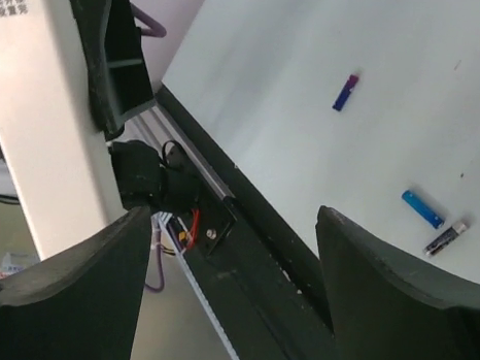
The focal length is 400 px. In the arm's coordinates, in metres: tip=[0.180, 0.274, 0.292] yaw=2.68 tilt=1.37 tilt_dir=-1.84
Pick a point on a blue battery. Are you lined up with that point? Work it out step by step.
Blue battery: at (409, 197)
Spot straight below the gripper: (472, 281)
Offset right in the image: about -0.036 m
Offset up in the image: about 0.079 m
Image right, in the arm's axes = (cos(yaw), sin(yaw)) = (cos(2.68), sin(2.68)) = (-0.895, 0.445)
Image up, in the arm's axes = (-sin(yaw), cos(yaw)) = (-0.445, -0.895)
Move = offset right * image right + offset up * image up = -0.036 * (-0.895, 0.445) + 0.079 * (-0.445, -0.895) = (-0.003, -0.087) m
Goal = tip + move = (0.180, 0.274) + (-0.003, -0.087) = (0.177, 0.187) m
Distance to move = sqrt((-0.003)^2 + (-0.087)^2) = 0.087 m
Lined up (within 0.02 m)? 0.087 >= 0.02, so no
